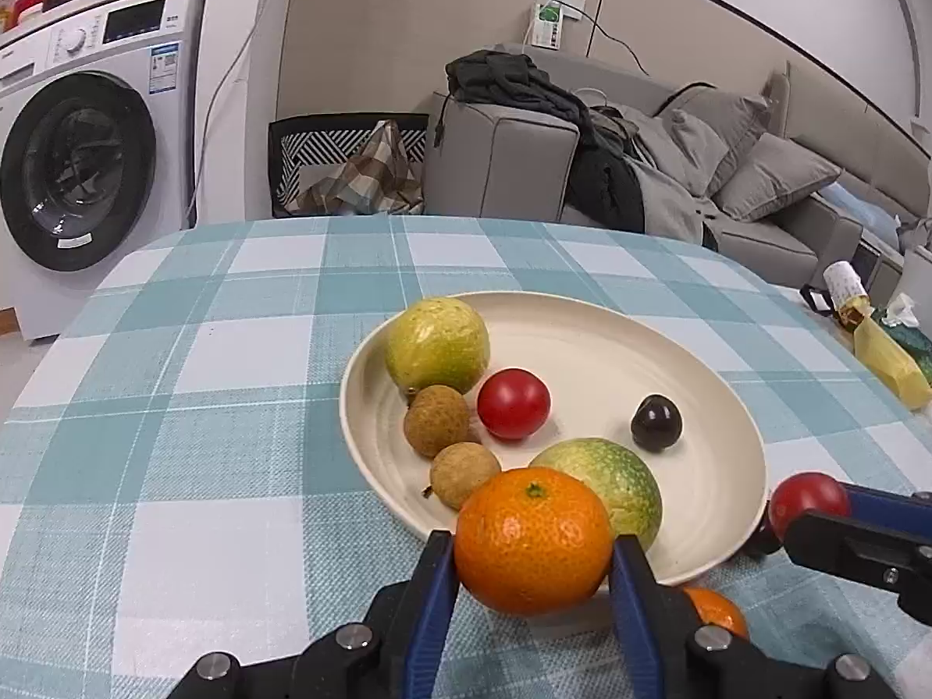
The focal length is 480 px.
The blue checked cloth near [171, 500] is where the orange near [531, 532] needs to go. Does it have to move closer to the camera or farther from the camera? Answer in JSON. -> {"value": "farther"}
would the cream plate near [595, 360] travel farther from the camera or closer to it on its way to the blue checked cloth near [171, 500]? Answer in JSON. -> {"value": "closer"}
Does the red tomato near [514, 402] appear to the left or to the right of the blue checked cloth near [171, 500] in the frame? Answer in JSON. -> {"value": "right"}
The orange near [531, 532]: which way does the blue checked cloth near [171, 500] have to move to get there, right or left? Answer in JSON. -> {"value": "right"}
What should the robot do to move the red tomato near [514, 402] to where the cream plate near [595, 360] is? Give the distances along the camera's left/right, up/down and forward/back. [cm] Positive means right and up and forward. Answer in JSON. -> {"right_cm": 4.5, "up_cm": 2.8, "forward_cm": 7.7}
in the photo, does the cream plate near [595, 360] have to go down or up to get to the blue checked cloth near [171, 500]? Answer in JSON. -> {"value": "down"}
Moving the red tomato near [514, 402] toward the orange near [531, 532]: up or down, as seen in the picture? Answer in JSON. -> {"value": "down"}
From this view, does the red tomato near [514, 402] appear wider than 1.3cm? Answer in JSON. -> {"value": true}
